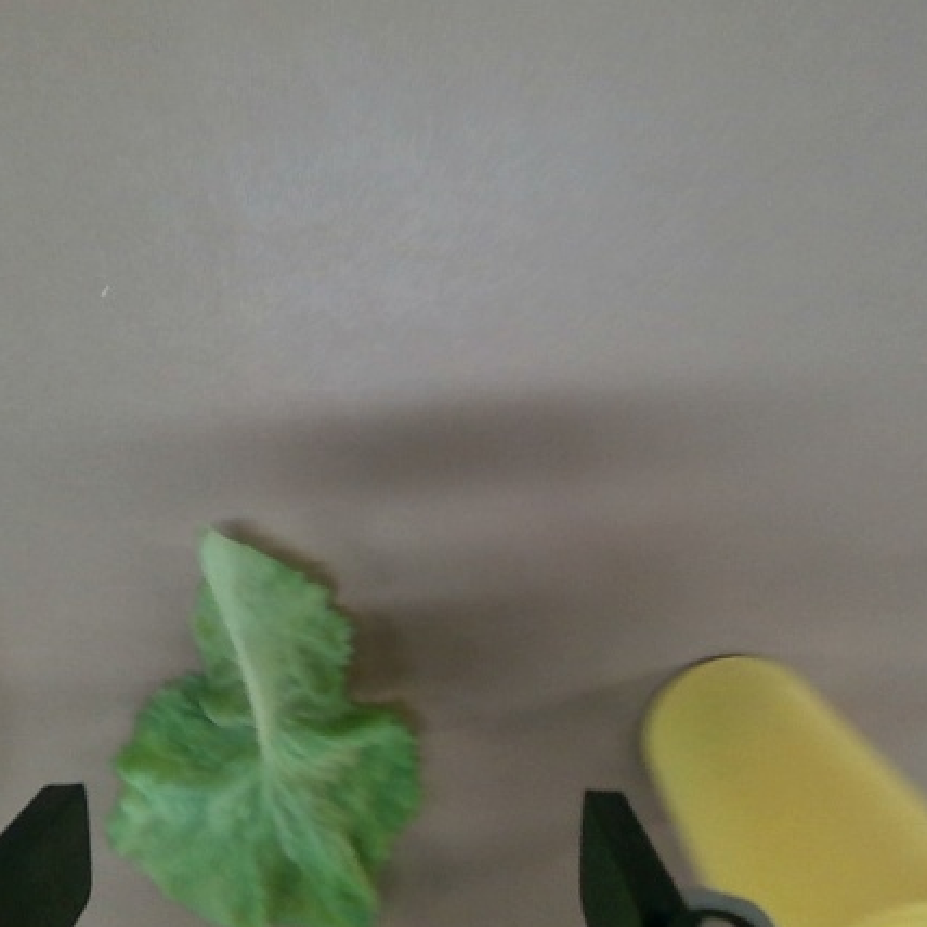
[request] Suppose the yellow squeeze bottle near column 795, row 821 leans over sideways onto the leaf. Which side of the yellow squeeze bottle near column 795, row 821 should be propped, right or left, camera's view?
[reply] left
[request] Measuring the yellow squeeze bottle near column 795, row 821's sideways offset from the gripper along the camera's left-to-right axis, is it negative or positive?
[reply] positive
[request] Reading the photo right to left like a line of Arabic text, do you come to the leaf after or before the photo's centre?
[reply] after
